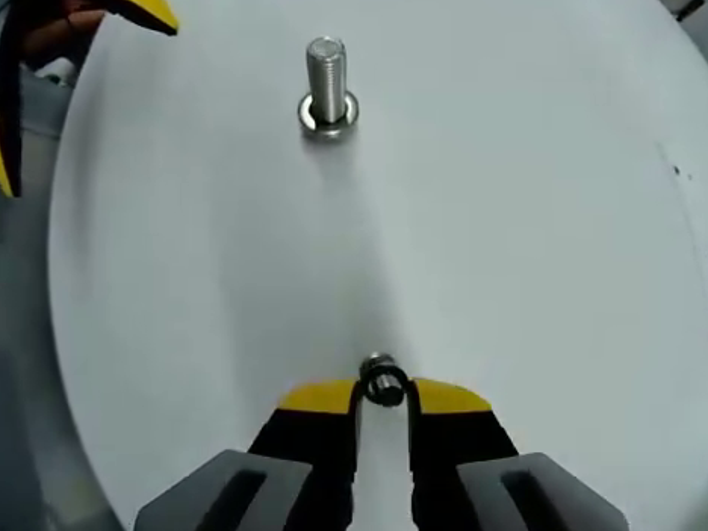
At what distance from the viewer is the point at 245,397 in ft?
0.520

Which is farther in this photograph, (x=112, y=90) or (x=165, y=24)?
(x=112, y=90)

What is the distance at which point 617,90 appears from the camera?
0.673 feet

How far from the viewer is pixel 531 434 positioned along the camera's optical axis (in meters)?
0.155

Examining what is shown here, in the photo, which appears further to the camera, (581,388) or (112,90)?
(112,90)

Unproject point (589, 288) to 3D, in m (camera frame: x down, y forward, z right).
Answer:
(0.018, 0.171, 0.155)

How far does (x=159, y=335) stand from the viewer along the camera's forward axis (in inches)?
6.40

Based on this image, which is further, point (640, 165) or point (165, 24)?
point (640, 165)

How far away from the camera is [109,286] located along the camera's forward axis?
16.6cm

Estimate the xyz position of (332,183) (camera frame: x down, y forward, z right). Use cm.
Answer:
(-4.6, 17.9, -1.3)

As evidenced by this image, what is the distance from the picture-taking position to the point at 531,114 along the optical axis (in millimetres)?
192

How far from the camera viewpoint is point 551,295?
0.170 meters

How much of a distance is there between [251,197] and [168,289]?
0.075 meters

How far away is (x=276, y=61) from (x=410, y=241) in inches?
6.39

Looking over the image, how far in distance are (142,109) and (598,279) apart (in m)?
0.355

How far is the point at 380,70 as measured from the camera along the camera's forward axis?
0.194 m

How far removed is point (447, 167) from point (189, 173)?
16.1 centimetres

